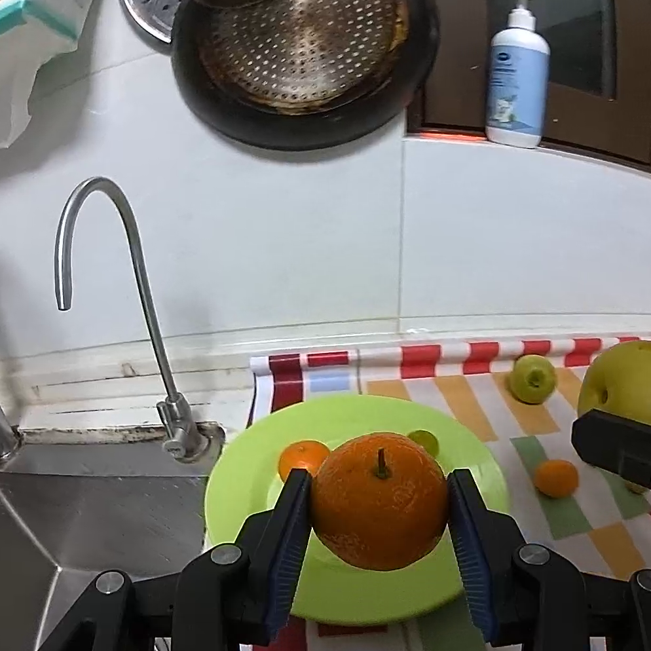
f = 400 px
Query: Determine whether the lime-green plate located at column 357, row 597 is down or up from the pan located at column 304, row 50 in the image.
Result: down
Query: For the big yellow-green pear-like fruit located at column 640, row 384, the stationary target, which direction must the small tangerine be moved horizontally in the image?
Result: right
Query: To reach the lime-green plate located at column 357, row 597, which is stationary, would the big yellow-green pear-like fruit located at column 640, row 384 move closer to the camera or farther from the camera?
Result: farther
